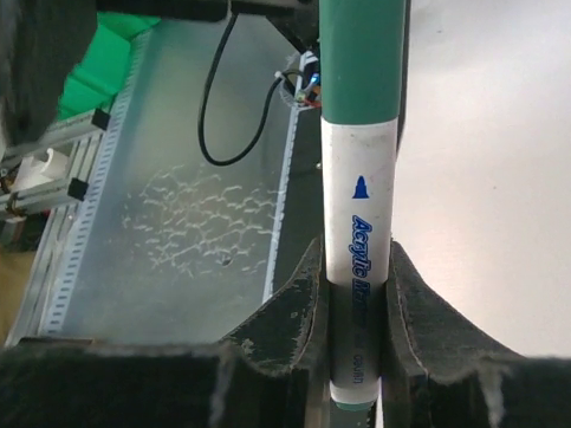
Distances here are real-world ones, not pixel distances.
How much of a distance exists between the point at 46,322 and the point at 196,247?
0.884 ft

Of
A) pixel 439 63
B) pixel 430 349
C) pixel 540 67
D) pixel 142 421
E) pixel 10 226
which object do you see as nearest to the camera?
pixel 142 421

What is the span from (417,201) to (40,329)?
55.0cm

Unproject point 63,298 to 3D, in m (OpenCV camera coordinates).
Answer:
(-0.292, 0.112, 0.735)

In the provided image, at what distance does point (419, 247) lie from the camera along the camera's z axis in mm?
440

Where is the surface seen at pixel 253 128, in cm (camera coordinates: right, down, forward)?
(-3.7, -10.5, 63.2)

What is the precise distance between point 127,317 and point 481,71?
48.7 centimetres

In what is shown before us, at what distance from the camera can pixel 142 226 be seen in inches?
27.25

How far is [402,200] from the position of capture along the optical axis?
0.469 meters

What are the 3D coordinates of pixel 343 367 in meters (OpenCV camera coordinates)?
(0.013, 0.034, 0.114)

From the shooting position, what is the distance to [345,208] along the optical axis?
0.318 ft

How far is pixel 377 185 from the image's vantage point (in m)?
0.093

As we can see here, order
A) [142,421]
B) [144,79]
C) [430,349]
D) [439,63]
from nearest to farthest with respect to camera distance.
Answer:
[142,421]
[430,349]
[439,63]
[144,79]

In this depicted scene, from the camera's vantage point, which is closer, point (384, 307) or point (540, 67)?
point (384, 307)

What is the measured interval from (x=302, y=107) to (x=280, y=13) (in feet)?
1.381

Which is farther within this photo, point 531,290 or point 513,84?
point 513,84

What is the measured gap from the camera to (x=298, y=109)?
23.54 inches

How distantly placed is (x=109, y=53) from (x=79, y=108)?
10.1 centimetres

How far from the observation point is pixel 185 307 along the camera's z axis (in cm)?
58.5

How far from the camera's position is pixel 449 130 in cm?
46.5

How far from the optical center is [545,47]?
1.422 feet

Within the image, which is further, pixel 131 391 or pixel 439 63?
pixel 439 63

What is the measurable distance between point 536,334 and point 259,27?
21.36 inches
